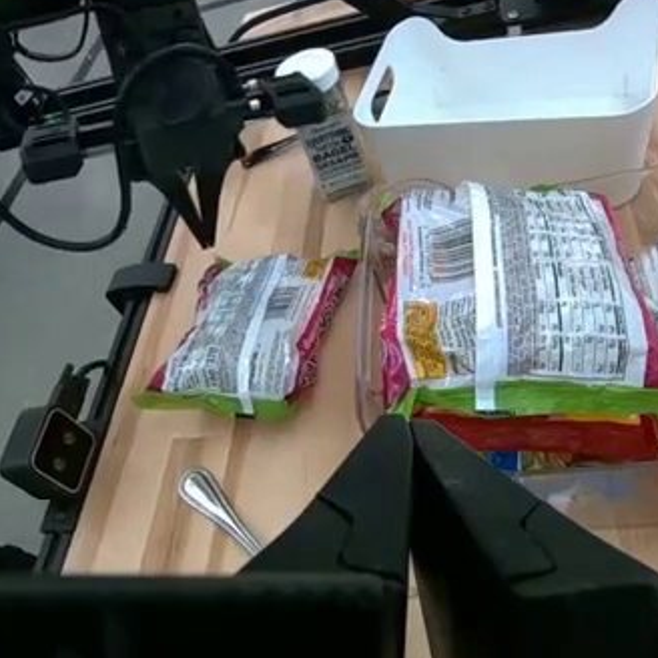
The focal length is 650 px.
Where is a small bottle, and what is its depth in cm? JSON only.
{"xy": [334, 143], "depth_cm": 46.3}
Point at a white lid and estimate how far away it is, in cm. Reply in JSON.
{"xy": [315, 63], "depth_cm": 44.4}
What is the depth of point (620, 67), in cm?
47.9
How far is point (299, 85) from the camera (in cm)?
39.9
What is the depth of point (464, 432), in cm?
27.4
